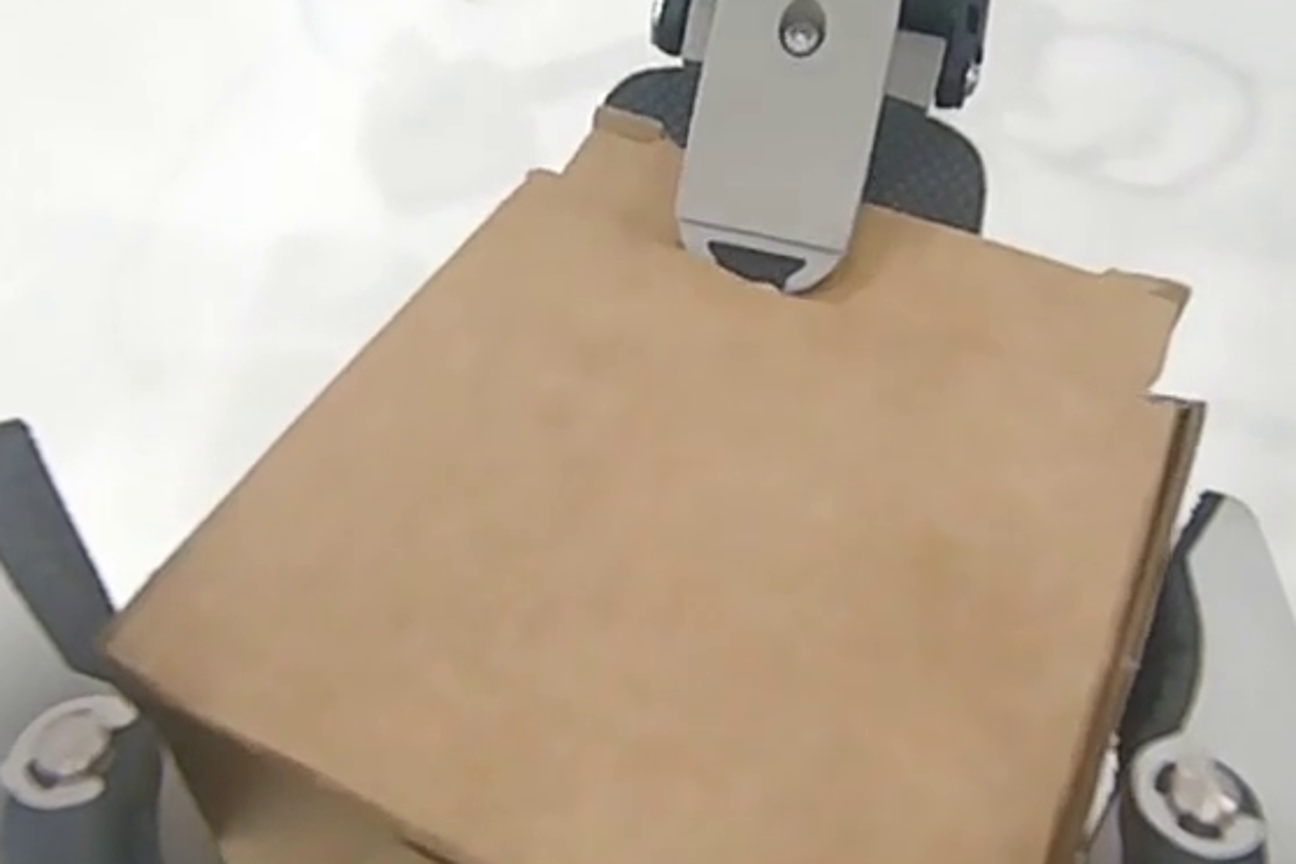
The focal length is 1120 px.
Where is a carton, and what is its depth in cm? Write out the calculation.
Pixel: (677, 598)
Opposite edges: (219, 508), (1096, 777)
Size in pixels = √((1096 − 219)² + (777 − 508)²) = 917 px
Actual size ≈ 8.4 cm
Depth = focal length × actual size / size in pixels = 1120 × 8.4 / 917 = 10.3 cm
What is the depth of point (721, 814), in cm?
9.2
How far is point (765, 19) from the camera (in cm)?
12.4
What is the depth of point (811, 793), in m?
0.094
